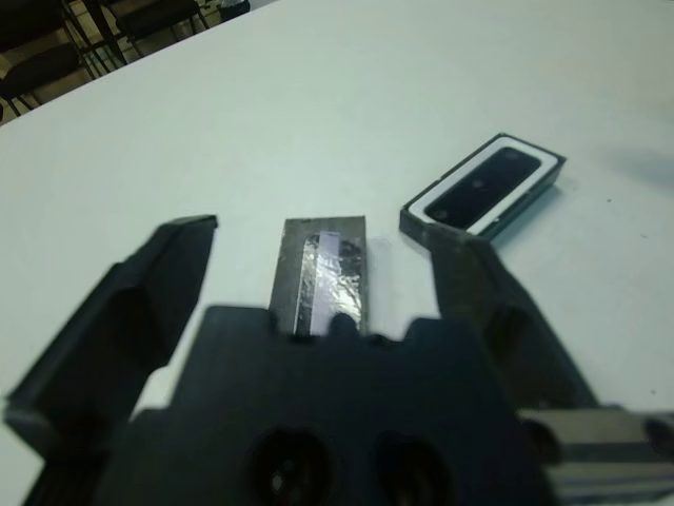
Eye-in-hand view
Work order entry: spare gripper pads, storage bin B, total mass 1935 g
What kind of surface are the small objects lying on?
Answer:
A plain white tabletop
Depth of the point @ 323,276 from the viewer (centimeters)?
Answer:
Approx. 17.8 cm.
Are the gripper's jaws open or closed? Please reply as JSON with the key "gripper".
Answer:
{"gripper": "open"}
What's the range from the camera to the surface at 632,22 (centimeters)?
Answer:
Approx. 33.3 cm.
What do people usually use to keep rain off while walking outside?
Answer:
An umbrella
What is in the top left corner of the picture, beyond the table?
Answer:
Dark chairs
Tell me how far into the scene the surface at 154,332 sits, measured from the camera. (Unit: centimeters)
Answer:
Approx. 7.7 cm.
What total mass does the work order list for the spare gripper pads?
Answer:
The work order lists a total mass of 1935 g.
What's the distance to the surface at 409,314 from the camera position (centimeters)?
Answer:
Approx. 18.1 cm.
